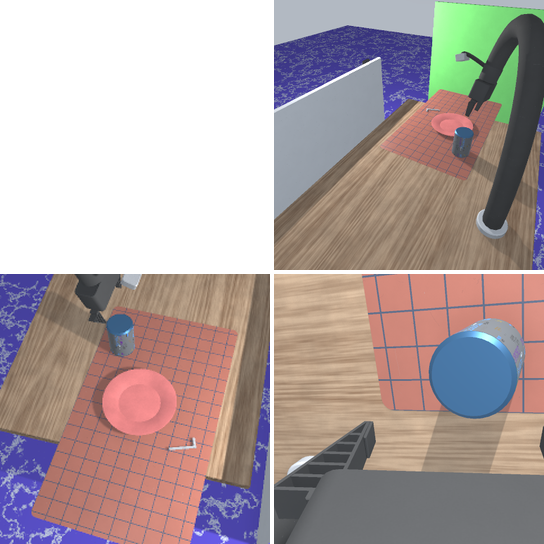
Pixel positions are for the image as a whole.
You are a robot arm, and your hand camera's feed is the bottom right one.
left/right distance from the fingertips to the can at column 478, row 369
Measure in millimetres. Right 15 mm.
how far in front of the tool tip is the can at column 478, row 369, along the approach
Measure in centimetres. Approx. 8.4 cm.
